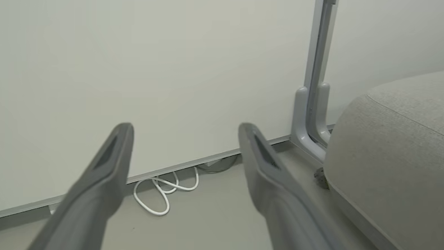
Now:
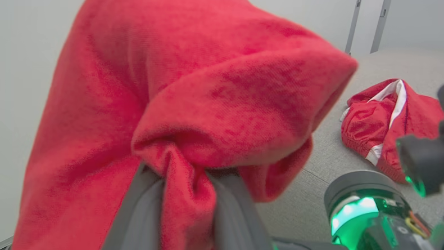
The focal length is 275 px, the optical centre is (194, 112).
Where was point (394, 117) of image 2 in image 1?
out of view
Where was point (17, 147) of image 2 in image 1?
[164, 99]
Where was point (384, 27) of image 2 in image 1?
out of view
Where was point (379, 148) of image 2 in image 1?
out of view
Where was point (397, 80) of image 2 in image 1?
out of view
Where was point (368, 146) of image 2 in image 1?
out of view
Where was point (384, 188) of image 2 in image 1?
out of view
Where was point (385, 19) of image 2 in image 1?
out of view
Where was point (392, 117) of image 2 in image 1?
out of view
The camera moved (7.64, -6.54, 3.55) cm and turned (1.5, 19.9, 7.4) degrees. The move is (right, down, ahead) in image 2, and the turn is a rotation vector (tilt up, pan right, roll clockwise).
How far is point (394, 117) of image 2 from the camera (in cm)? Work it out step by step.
Match in image 1: out of view, so can't triangulate
Depth by eye ~ 40.5 cm
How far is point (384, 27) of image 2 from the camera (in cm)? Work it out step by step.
Match in image 1: out of view, so can't triangulate
Depth by eye ~ 125.5 cm
